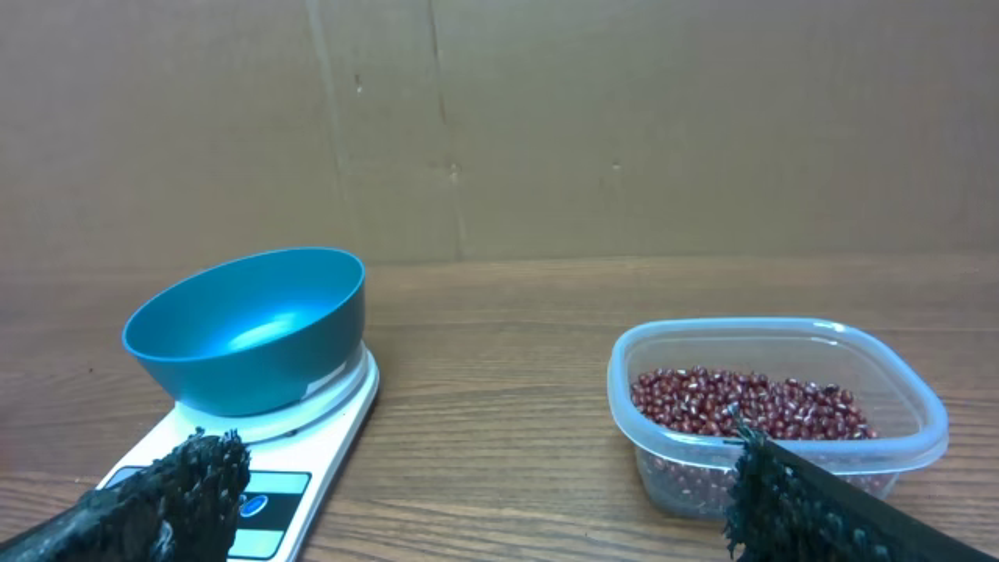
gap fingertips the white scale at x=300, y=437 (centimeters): 29.0
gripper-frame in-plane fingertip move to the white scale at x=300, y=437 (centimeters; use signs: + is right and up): -13.4, -16.9
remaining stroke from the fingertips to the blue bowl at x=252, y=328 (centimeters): 30.6
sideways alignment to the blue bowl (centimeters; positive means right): -21.3
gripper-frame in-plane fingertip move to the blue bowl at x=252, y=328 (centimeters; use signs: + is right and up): -21.3, -14.9
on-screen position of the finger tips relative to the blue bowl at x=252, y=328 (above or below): below
